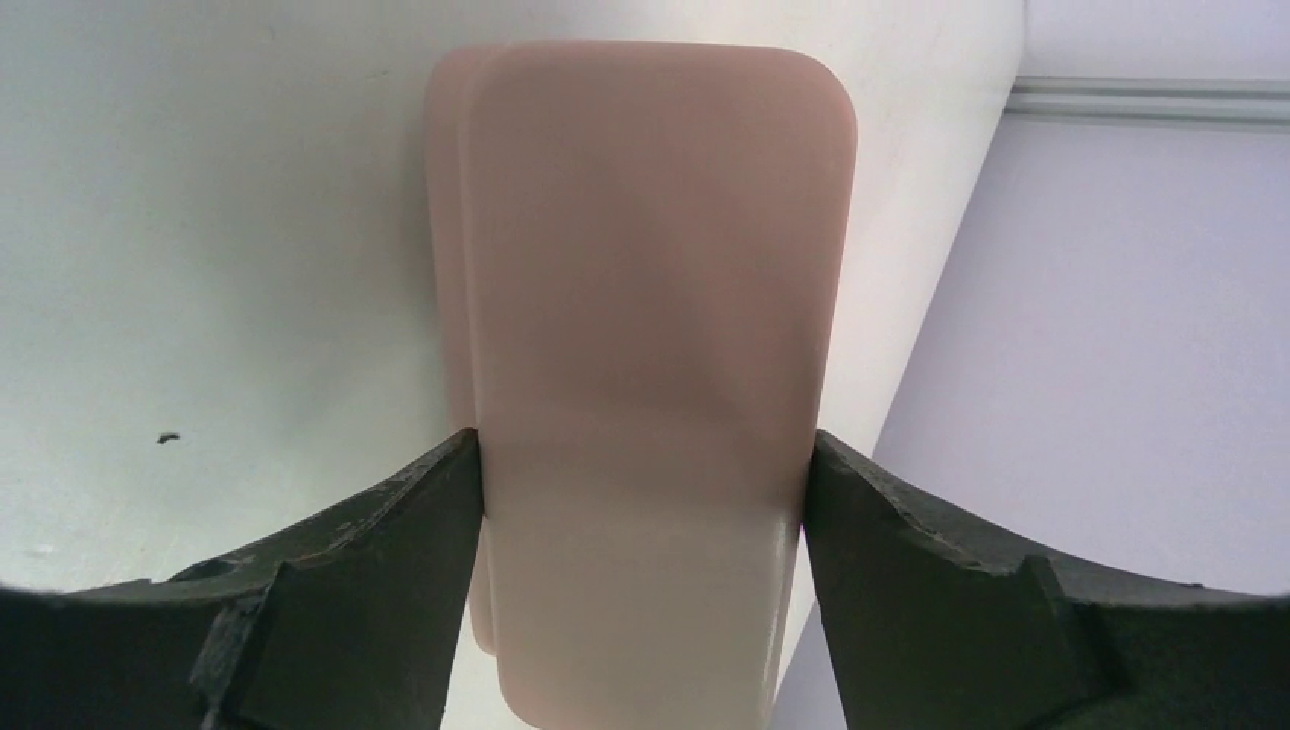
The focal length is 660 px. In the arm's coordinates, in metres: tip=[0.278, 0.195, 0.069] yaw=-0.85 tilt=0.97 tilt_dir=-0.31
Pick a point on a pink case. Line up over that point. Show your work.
Pink case: at (654, 274)
Spot straight below the gripper: (642, 440)
Offset right in the picture ≈ -0.011 m
Offset up in the picture ≈ 0.045 m
Picture right, in the arm's axes = (cos(yaw), sin(yaw)) = (cos(-0.85), sin(-0.85)) = (0.660, -0.751)
Picture up, in the arm's axes = (-sin(yaw), cos(yaw)) = (0.751, 0.660)
Move = offset right × picture right + offset up × picture up = -0.011 × (0.660, -0.751) + 0.045 × (0.751, 0.660) = (0.027, 0.038) m
New position = tip + move = (0.278, 0.195) + (0.027, 0.038) = (0.305, 0.233) m
Length of the move = √(0.027² + 0.038²) = 0.047 m
Lined up already (within 0.02 m)? 0.047 ≥ 0.02, so no
